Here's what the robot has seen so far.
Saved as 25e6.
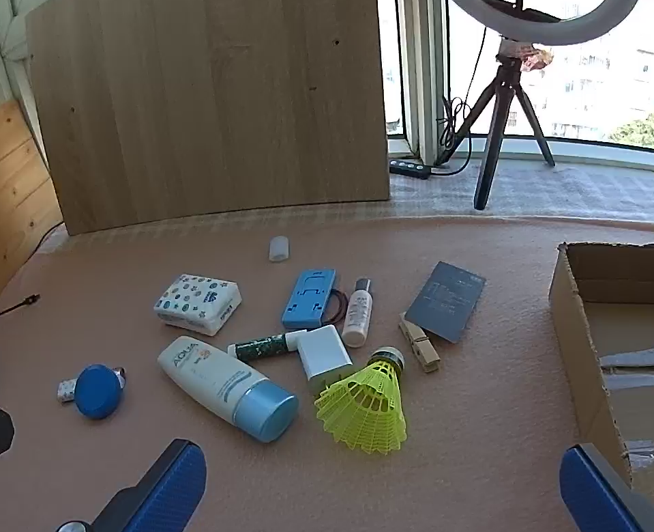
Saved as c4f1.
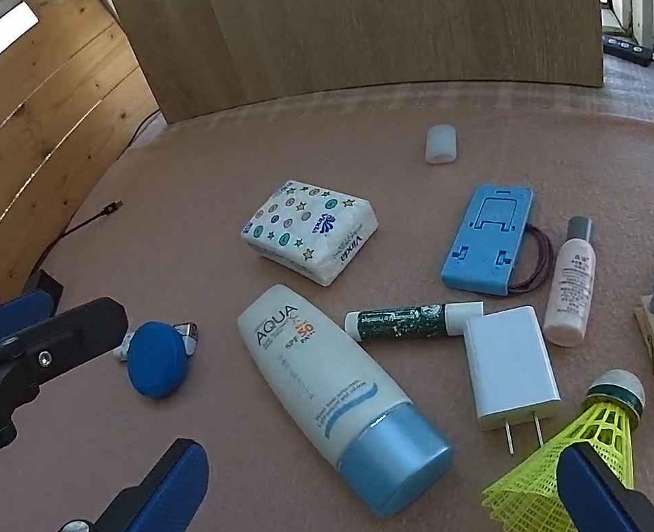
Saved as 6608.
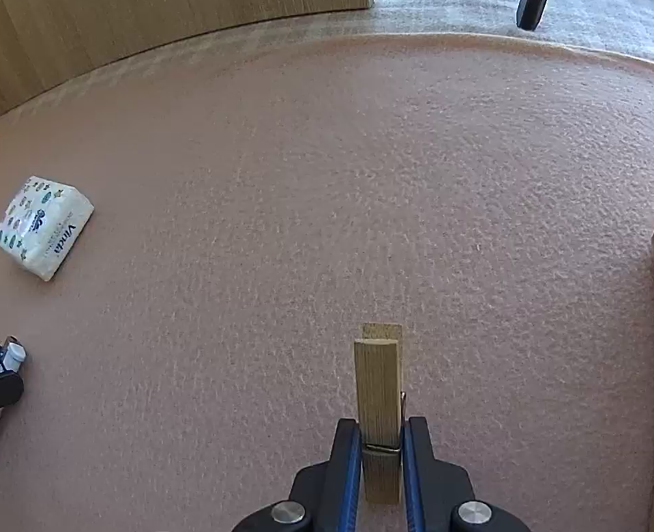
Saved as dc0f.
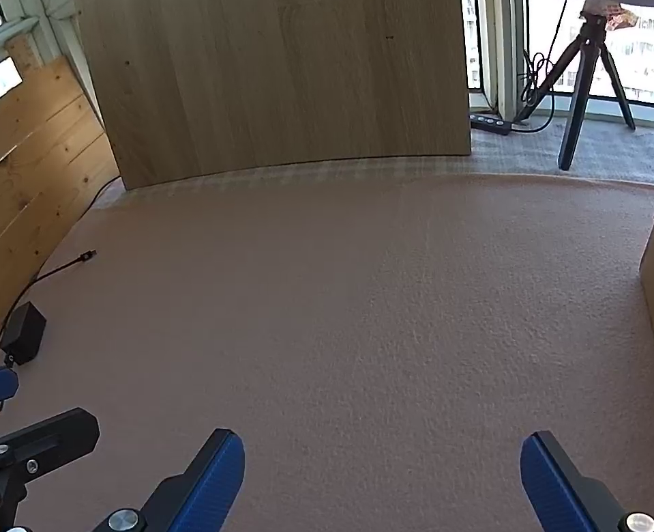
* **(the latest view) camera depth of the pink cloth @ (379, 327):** 320 mm
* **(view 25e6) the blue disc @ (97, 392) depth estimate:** 327 mm
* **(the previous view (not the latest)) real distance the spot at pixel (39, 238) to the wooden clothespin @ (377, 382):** 209 mm
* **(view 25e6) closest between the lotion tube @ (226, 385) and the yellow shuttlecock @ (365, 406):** The yellow shuttlecock
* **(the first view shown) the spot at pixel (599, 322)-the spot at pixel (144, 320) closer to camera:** The spot at pixel (599, 322)
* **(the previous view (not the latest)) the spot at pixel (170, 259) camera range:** 196 mm
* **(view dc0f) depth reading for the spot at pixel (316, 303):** 356 mm
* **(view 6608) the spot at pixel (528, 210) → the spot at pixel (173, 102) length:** 238 mm
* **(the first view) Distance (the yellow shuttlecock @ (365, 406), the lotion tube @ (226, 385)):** 109 mm
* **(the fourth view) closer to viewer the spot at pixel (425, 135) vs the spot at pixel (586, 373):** The spot at pixel (586, 373)
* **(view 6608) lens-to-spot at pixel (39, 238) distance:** 201 mm
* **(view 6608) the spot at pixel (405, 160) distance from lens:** 188 mm
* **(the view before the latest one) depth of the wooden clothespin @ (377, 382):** 103 mm
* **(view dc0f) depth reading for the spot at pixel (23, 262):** 537 mm
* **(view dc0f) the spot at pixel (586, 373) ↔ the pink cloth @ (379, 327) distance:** 160 mm
